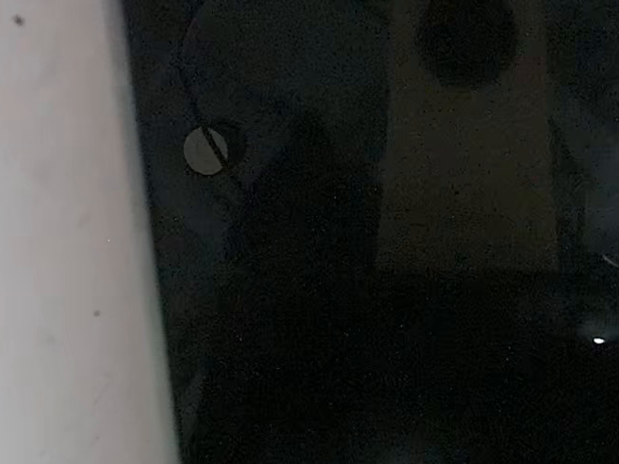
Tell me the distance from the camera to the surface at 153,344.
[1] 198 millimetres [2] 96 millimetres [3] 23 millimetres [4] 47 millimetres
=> [2]
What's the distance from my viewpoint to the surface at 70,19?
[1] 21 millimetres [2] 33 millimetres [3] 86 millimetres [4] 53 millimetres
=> [3]
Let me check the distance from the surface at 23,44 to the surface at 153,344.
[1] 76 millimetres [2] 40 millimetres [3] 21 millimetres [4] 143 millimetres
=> [2]
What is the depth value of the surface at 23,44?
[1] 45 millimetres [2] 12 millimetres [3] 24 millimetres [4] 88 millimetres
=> [4]
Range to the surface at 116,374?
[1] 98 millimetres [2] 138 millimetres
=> [1]
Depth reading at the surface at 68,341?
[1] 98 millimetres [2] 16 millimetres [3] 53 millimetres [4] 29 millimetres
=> [1]
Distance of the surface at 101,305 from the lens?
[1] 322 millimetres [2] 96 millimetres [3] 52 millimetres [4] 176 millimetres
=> [2]
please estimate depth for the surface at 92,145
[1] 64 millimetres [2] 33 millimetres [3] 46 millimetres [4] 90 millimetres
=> [4]
